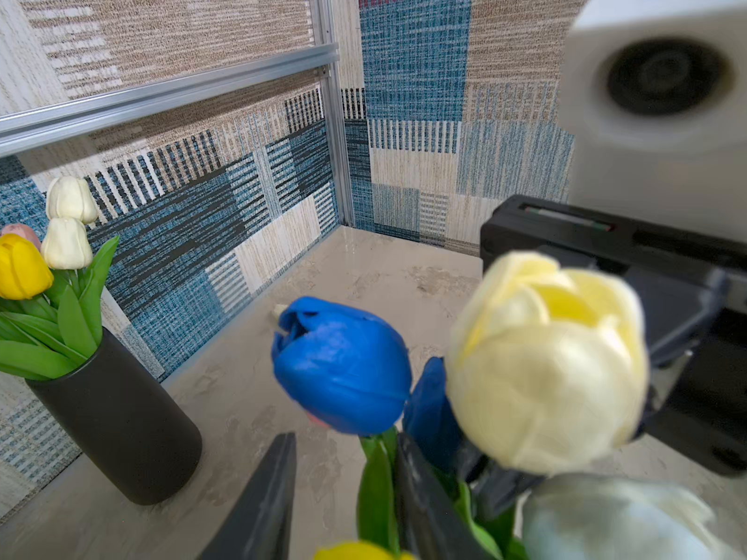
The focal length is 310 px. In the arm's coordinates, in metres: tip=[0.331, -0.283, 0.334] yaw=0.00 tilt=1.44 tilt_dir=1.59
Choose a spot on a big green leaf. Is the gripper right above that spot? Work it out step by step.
Big green leaf: pixel (376, 520)
Going straight down, the gripper lands at: (339, 452)
Gap right in the image ≈ 0.009 m
Gap up in the image ≈ -0.012 m
Image right, in the arm's axes = (cos(yaw), sin(yaw)) = (cos(0.00), sin(0.00)) = (1.000, 0.000)
Image up, in the arm's axes = (-sin(yaw), cos(yaw)) = (0.000, 1.000)
Move = gap right × image right + gap up × image up = 0.009 × (1.000, 0.000) + (-0.012) × (0.000, 1.000) = (0.009, -0.012) m
New position = tip + move = (0.331, -0.283) + (0.009, -0.012) = (0.340, -0.295) m
Distance to move = √(0.009² + (-0.012)²) = 0.015 m
Lined up (within 0.02 m)? 0.015 < 0.02, so yes
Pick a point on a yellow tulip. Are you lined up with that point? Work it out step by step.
Yellow tulip: pixel (21, 276)
Going straight down, the gripper lands at: (339, 452)
Gap right in the image ≈ -0.239 m
Gap up in the image ≈ 0.143 m
Image right, in the arm's axes = (cos(yaw), sin(yaw)) = (cos(0.00), sin(0.00)) = (1.000, 0.000)
Image up, in the arm's axes = (-sin(yaw), cos(yaw)) = (0.000, 1.000)
Move = gap right × image right + gap up × image up = -0.239 × (1.000, 0.000) + 0.143 × (0.000, 1.000) = (-0.239, 0.143) m
New position = tip + move = (0.331, -0.283) + (-0.239, 0.143) = (0.092, -0.140) m
Distance to move = √((-0.239)² + 0.143²) = 0.279 m
Lined up (within 0.02 m)? 0.279 ≥ 0.02, so no
